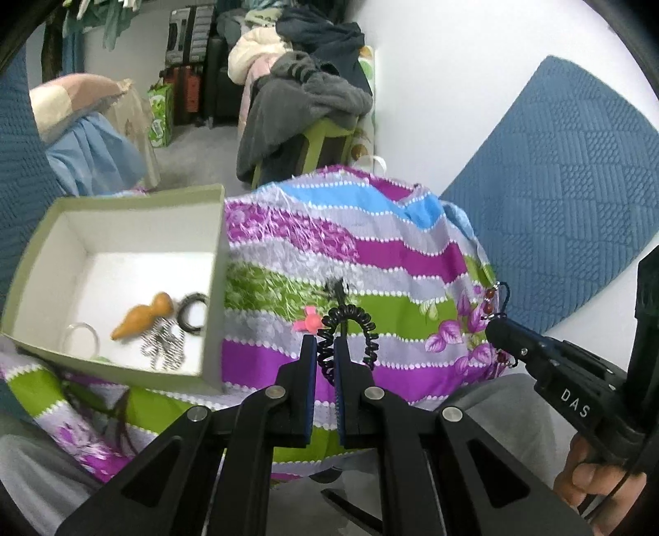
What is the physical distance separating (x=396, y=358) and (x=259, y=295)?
0.597 feet

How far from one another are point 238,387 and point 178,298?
0.416 feet

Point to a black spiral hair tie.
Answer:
(350,326)

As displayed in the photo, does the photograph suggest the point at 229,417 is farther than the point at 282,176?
No

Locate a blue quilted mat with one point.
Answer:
[556, 206]

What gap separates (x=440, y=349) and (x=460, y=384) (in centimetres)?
6.3

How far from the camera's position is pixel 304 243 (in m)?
0.367

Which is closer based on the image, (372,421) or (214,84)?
(372,421)

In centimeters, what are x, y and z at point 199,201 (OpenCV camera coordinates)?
(-12.6, -7.6, 22.8)

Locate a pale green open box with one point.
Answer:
(218, 264)

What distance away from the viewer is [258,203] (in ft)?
1.160

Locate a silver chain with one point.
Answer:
[163, 351]

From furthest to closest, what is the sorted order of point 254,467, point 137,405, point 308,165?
point 308,165
point 137,405
point 254,467

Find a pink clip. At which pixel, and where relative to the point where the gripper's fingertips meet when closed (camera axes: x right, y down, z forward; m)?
(309,324), offset (-0.016, 0.020, 0.157)

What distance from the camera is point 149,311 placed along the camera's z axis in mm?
230

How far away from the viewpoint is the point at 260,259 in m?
0.314

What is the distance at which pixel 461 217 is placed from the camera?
414mm

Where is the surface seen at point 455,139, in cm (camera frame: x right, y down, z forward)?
(32.0, -33.2, 49.2)

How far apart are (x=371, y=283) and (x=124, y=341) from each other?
1.094 ft

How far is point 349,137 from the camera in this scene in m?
0.816

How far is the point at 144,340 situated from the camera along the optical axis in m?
0.225

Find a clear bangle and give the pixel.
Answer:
[80, 336]

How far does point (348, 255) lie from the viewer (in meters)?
0.378
